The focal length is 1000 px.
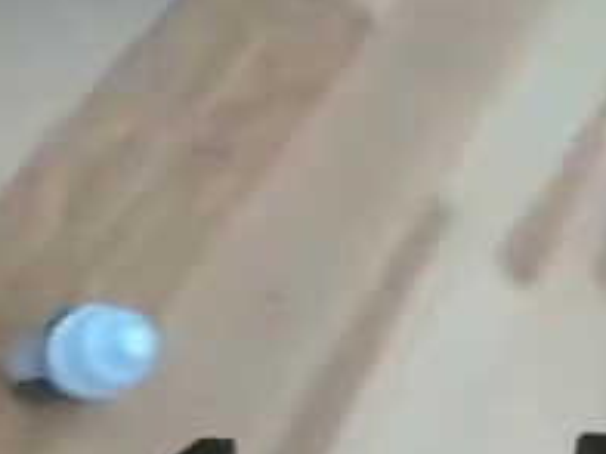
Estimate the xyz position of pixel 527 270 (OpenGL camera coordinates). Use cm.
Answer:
(7.0, -1.4, -31.3)

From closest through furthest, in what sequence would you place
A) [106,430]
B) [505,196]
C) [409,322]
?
[106,430], [409,322], [505,196]

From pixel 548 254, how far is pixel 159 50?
142 millimetres

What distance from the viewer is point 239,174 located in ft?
0.855

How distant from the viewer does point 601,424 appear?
32.1cm

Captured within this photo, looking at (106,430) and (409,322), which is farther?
(409,322)

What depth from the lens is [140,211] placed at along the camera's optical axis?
243 millimetres

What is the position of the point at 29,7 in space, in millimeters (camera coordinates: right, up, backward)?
(-63, 50, -236)

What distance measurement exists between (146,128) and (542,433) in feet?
0.506

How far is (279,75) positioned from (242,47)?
0.013m

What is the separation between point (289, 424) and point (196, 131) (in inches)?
3.08

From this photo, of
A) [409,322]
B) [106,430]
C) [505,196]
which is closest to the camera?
[106,430]

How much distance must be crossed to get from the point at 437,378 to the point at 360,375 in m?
0.027

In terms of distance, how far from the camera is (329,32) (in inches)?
11.19

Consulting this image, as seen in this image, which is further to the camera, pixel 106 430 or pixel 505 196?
pixel 505 196

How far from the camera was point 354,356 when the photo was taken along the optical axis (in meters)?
0.271

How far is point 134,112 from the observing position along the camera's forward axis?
0.246 metres

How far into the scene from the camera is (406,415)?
0.278m

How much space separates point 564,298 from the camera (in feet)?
1.053

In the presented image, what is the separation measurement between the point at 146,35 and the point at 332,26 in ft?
0.189

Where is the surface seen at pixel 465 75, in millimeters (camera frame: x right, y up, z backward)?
(50, 46, -311)

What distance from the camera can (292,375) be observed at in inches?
10.19
